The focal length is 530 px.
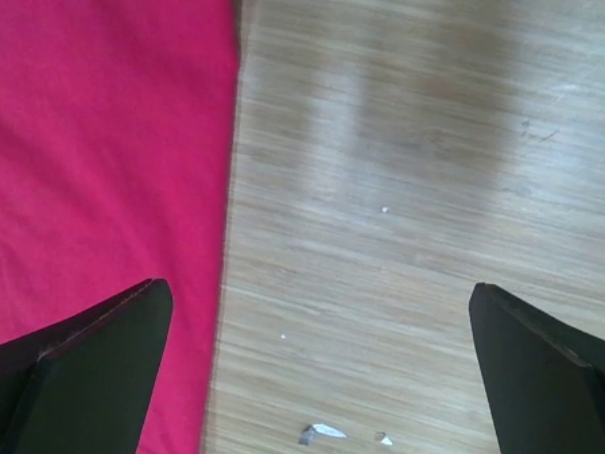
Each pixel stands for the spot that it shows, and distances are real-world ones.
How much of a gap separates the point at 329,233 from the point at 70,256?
0.124 metres

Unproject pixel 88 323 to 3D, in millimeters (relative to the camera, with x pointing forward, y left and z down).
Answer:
(107, 43, 20)

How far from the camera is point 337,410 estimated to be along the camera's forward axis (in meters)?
0.260

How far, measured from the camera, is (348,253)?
21.8 centimetres

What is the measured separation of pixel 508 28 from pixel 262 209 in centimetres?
11.3

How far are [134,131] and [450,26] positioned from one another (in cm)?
12.6

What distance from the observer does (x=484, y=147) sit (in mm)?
185

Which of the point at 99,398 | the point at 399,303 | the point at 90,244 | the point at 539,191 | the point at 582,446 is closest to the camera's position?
the point at 582,446

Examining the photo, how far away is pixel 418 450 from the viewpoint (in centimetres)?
26.0

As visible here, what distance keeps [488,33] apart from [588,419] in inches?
5.07

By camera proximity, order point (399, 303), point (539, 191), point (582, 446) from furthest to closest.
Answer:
1. point (399, 303)
2. point (539, 191)
3. point (582, 446)

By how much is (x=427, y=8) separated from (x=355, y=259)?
0.326 ft

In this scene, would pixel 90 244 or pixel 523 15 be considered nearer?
pixel 523 15

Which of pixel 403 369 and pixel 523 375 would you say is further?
pixel 403 369

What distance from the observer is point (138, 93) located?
20.5 centimetres

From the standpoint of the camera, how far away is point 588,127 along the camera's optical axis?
0.173 m

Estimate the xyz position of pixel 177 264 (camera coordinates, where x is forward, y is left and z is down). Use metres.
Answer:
(0.238, 0.056, 0.017)

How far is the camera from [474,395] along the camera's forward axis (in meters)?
0.236

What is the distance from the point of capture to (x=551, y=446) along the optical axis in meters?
0.094

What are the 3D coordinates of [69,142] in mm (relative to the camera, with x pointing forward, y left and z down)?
(222, 96, -35)

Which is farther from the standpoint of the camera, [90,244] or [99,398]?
[90,244]

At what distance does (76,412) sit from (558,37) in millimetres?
168

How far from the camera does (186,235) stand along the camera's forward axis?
9.04 inches
